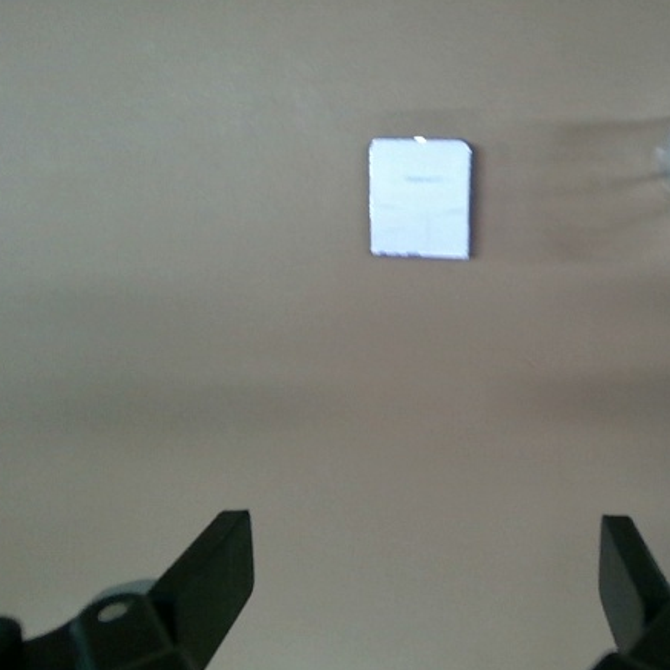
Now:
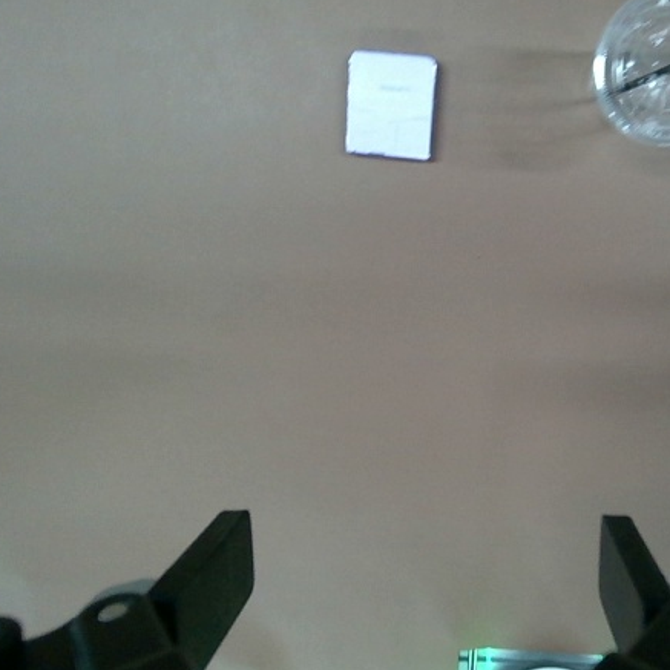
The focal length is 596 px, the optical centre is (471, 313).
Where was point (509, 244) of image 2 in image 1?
[568, 350]
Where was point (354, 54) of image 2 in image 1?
[374, 143]
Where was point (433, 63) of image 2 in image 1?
[467, 148]
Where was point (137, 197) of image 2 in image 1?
[140, 313]
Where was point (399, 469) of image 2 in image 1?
[447, 612]
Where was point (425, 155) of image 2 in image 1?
[463, 252]
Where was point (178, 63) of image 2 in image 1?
[179, 164]
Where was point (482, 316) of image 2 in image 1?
[538, 435]
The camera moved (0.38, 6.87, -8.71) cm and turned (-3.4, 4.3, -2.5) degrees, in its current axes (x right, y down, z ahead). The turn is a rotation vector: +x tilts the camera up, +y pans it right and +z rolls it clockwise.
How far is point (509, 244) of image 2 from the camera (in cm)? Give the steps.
Match in image 1: (568, 350)
Lens distortion: small
Corrected for the turn = (568, 350) rotated by (3.4, -4.3, 2.5) degrees = (521, 318)
Shift in y = 318 − 244 = 74 px
Pixels from centre = 318 − 313 = 5 px
Depth = (focal length × move down − pixels from centre × move ahead) ÷ shift = (596 × 6.87 − 5 × (-8.71)) ÷ 74 = (4094.52 − (-43.55)) ÷ 74 = 4138.07 ÷ 74 = 55.9 cm
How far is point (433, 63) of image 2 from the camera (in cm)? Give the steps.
Match in image 1: (467, 148)
Lens distortion: small
Corrected for the turn = (467, 148) rotated by (3.4, -4.3, 2.5) degrees = (430, 108)
Shift in y = 108 − 63 = 45 px
Pixels from centre = 108 − 313 = -205 px
Depth = (focal length × move down − pixels from centre × move ahead) ÷ shift = (596 × 6.87 − (-205) × (-8.71)) ÷ 45 = (4094.52 − 1785.55) ÷ 45 = 2308.97 ÷ 45 = 51.3 cm
